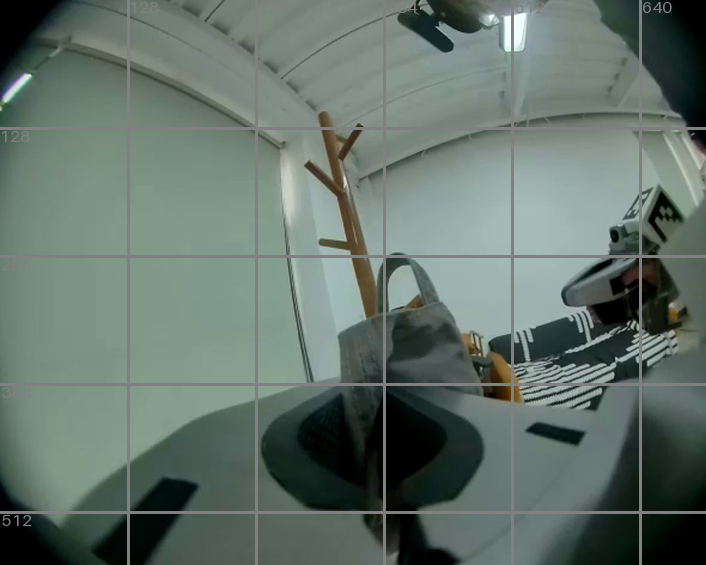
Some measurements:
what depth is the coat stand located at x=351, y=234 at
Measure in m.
About 0.3 m from the camera.
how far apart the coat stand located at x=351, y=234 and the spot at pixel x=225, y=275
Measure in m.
Estimated: 0.8 m.
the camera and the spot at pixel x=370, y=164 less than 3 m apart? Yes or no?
Yes.
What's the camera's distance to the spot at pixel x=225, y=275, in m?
The spot at pixel x=225, y=275 sits about 0.8 m away.
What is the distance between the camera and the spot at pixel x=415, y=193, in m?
Roughly 2.0 m from the viewpoint.
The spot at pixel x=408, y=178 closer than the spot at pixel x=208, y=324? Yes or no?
No.
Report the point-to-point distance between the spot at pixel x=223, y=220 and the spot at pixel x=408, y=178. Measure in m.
It's about 2.1 m.
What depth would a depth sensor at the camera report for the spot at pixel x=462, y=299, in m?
Its depth is about 1.7 m.
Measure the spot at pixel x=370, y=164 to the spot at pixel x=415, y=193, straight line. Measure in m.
About 0.7 m apart.
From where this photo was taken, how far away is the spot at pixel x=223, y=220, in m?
Estimated at 0.8 m.
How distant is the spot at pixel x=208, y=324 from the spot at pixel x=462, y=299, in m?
It's about 2.0 m.
